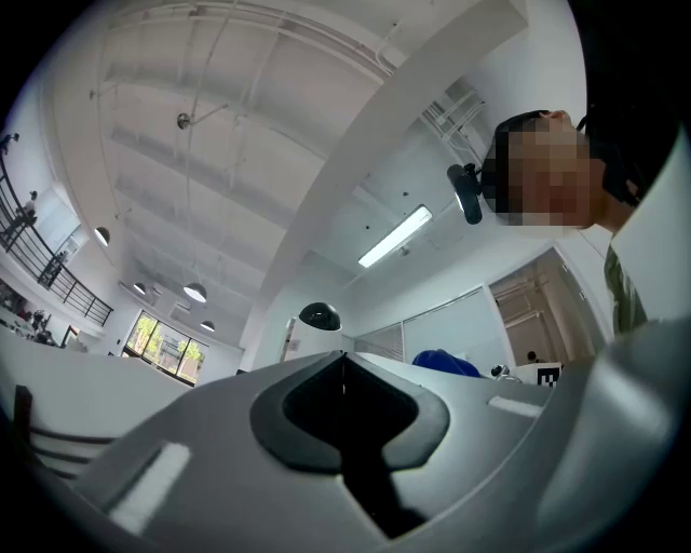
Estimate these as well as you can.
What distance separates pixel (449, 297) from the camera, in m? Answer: In camera coordinates, pixel (449, 297) has a depth of 2.010 m.
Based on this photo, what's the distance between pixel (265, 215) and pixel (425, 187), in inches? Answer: Straight-line distance, pixel (265, 215) to pixel (425, 187): 105.5 in.
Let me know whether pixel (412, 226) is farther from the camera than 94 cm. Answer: Yes
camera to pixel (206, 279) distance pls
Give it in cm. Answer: Pixel (206, 279) lies at roughly 367.9 cm from the camera.
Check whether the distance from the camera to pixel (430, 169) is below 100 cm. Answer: No
